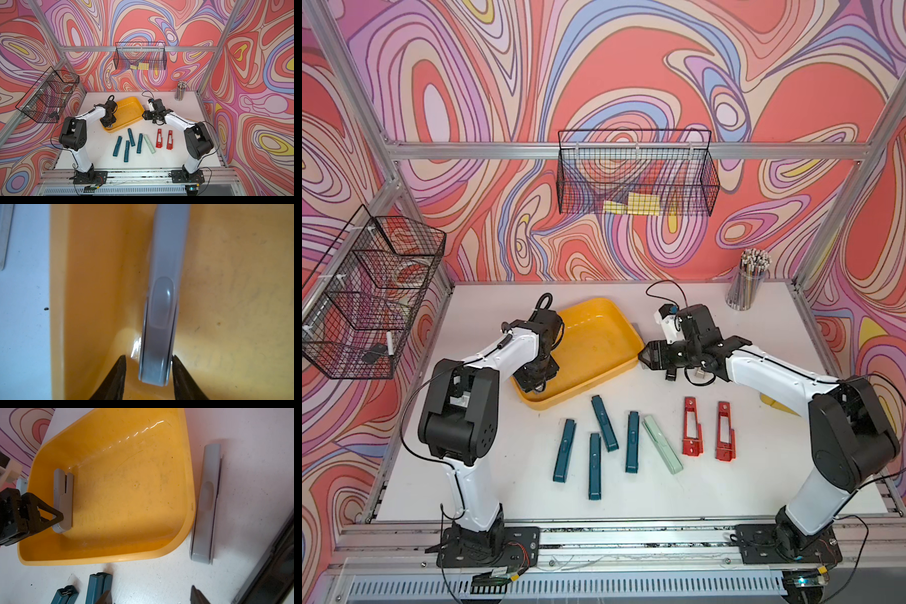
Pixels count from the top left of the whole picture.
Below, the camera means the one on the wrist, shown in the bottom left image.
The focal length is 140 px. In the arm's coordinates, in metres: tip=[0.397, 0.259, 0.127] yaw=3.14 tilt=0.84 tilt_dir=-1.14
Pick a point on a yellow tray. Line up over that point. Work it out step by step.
Yellow tray: at (176, 469)
Where the gripper would land: (189, 580)
Offset right in the picture ≈ -0.011 m
Offset up in the picture ≈ 0.161 m
Picture right, in the arm's axes = (cos(yaw), sin(yaw)) = (cos(3.14), sin(3.14)) = (-1.000, 0.002)
Picture up, in the arm's axes = (-sin(yaw), cos(yaw)) = (-0.002, -1.000)
Move = offset right × picture right + offset up × picture up = -0.011 × (-1.000, 0.002) + 0.161 × (-0.002, -1.000) = (0.011, -0.161) m
Goal = tip + move = (0.397, 0.259) + (0.011, -0.161) = (0.408, 0.098) m
Distance to move = √(0.011² + (-0.161)²) = 0.161 m
Already lined up (within 0.02 m)? 0.161 ≥ 0.02, so no
